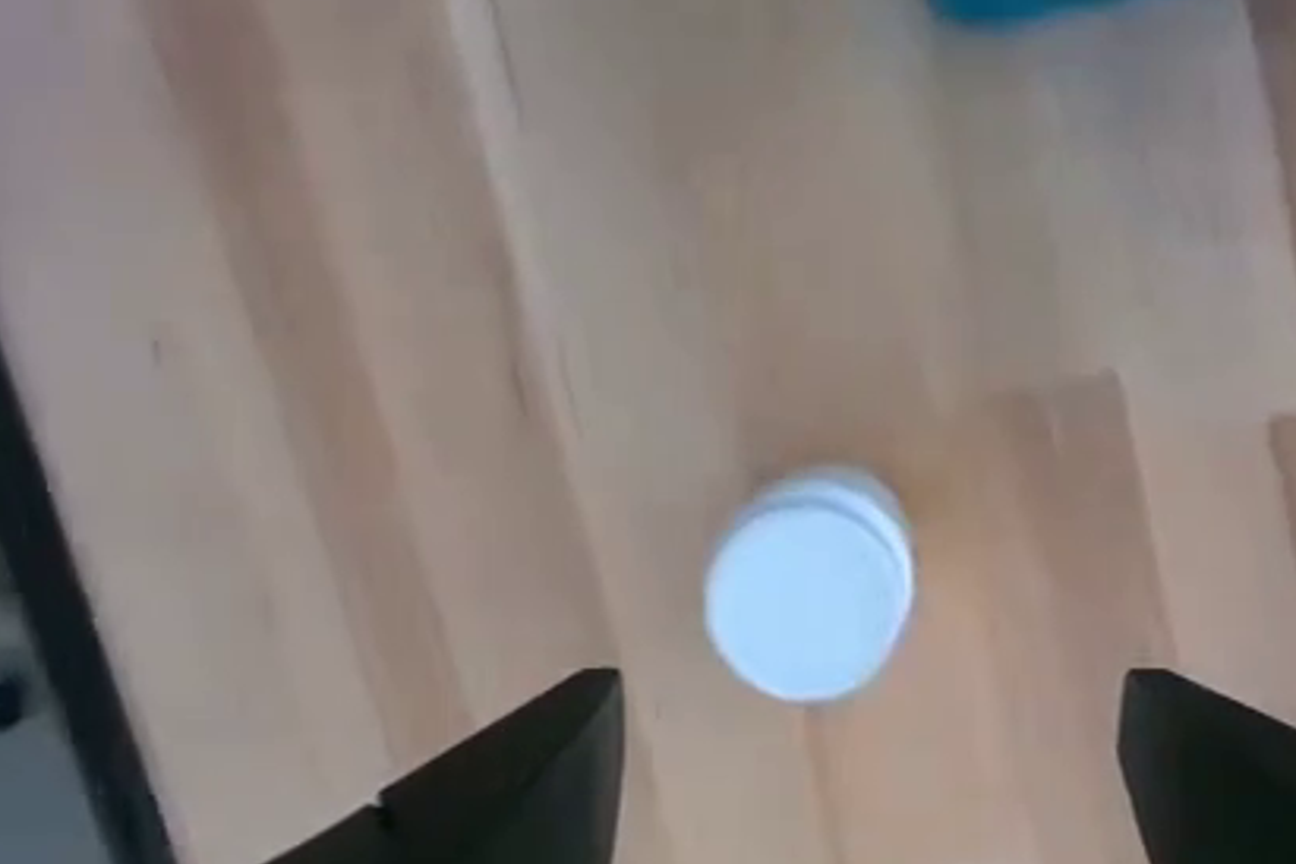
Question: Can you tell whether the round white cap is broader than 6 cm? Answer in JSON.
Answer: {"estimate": false}

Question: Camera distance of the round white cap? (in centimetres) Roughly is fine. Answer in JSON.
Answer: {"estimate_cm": 18}

